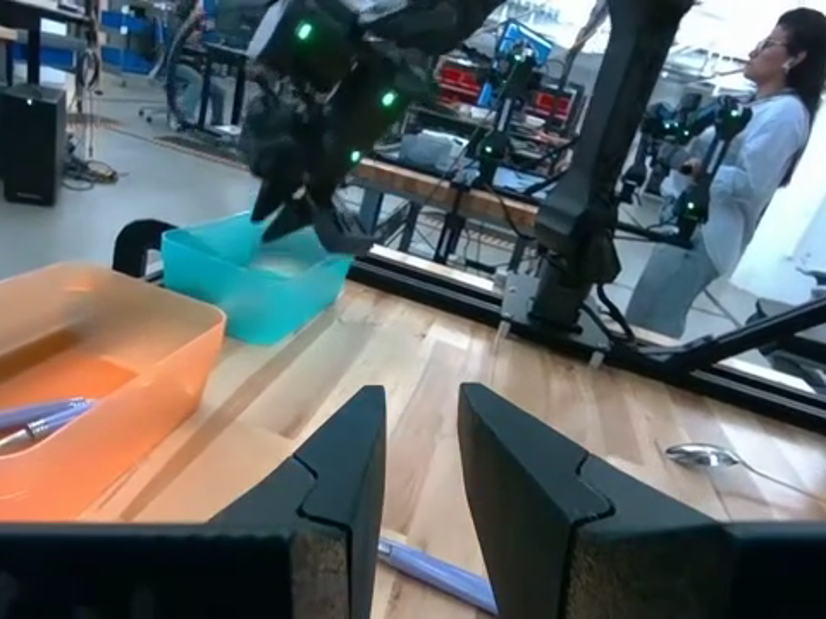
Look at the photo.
If this photo were mirrored left to right, would the part of the orange bin at pixel (69,332) end up on the left half?
no
Facing the lens head-on, would the orange bin at pixel (69,332) be off to your left or right?
right
